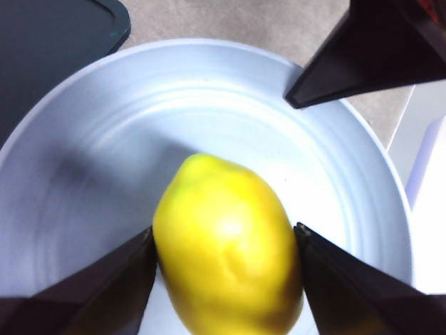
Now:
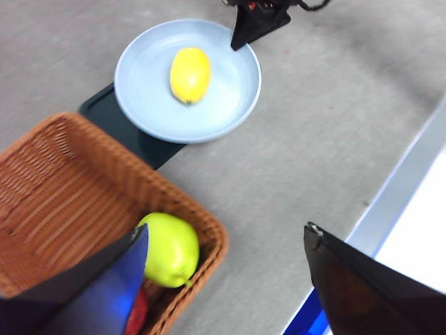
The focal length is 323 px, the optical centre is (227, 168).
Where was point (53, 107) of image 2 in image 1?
out of view
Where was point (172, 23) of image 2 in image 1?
out of view
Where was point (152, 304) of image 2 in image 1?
out of view
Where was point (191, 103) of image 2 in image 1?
out of view
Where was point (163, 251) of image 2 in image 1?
out of view
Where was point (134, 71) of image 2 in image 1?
out of view
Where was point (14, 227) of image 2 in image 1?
out of view
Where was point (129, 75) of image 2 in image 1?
out of view
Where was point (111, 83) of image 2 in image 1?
out of view
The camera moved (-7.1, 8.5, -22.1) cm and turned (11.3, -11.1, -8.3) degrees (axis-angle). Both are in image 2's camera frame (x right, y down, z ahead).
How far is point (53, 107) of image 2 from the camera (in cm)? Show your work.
Same point in image 1: out of view, so can't triangulate
Estimated depth ≈ 50.4 cm
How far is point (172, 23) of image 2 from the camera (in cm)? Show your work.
Same point in image 1: out of view, so can't triangulate
Estimated depth ≈ 53.7 cm
